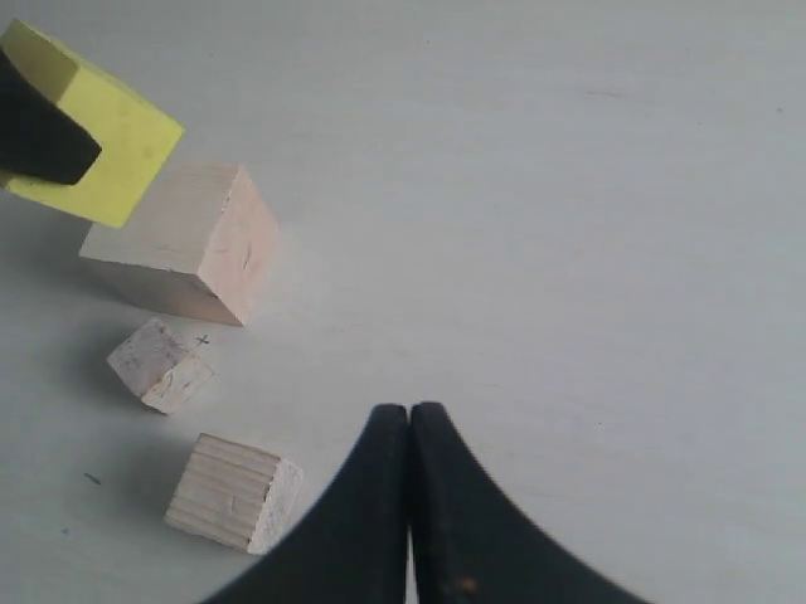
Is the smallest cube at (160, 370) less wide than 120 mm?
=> yes
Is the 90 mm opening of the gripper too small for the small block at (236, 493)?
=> no
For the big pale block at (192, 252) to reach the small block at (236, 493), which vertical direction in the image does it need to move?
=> down
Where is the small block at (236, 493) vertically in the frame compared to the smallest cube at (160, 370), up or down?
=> down
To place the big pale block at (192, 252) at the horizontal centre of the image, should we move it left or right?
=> right
